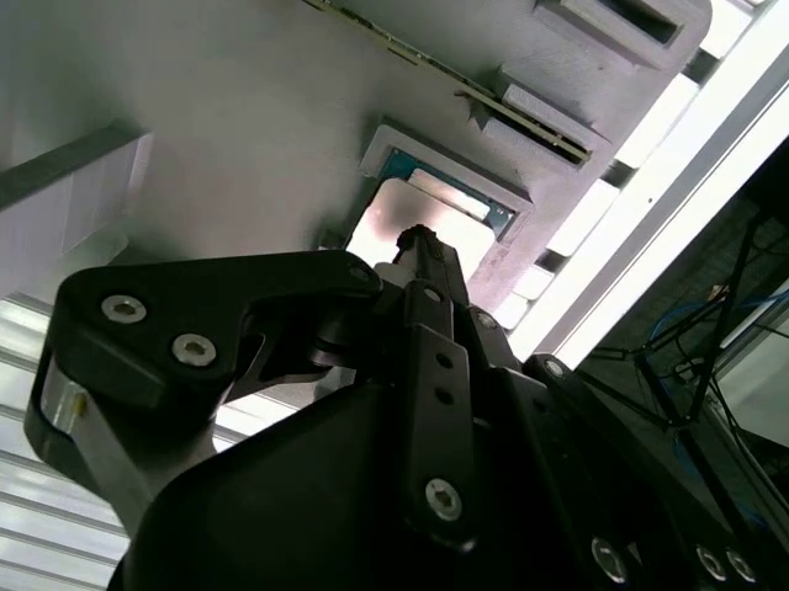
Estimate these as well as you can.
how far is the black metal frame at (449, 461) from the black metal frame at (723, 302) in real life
114.6 centimetres
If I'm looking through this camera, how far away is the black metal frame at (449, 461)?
7.2 centimetres
